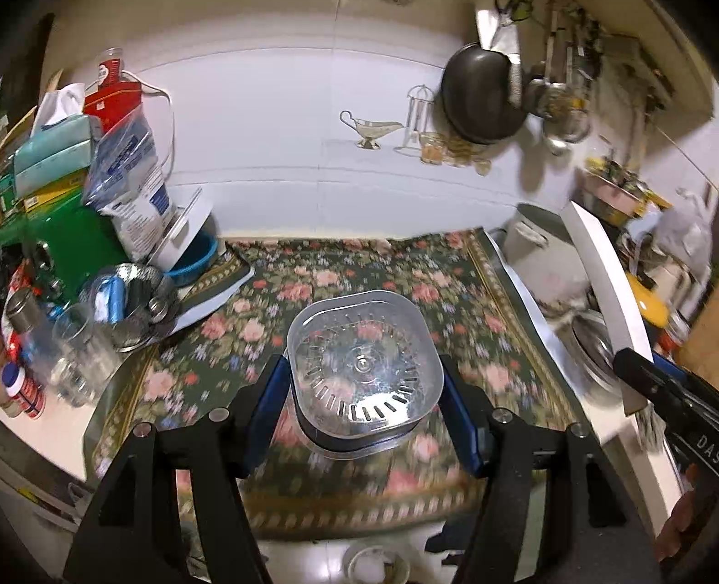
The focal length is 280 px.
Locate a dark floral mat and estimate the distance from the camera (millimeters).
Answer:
(475, 287), 576 millimeters

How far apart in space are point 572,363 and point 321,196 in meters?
0.60

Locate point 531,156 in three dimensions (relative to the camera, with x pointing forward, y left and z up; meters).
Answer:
(0.546, -0.427, 0.337)

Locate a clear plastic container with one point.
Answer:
[365,356]

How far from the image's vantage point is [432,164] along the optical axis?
0.55 m

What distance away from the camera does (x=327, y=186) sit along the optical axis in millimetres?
552

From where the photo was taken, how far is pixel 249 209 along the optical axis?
55.4cm

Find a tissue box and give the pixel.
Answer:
(55, 146)

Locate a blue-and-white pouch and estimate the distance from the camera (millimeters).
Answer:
(133,192), 336 millimeters

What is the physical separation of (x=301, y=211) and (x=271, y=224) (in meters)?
0.07

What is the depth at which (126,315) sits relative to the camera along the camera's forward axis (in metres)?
0.32

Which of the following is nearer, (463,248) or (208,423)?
(208,423)

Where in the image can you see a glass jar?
[82,351]

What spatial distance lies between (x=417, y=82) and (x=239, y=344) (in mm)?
575

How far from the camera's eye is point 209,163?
47.5 cm

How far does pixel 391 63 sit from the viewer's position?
0.40 metres

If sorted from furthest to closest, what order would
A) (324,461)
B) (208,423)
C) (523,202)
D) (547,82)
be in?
(523,202), (547,82), (324,461), (208,423)

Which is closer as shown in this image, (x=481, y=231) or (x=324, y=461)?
(x=324, y=461)

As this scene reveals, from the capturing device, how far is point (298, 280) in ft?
1.76

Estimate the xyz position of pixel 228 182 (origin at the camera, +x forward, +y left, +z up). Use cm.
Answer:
(51.0, 27.3, 22.6)

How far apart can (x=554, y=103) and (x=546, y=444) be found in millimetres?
672

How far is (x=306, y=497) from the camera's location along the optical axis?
0.770 ft

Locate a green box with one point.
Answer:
(78, 242)
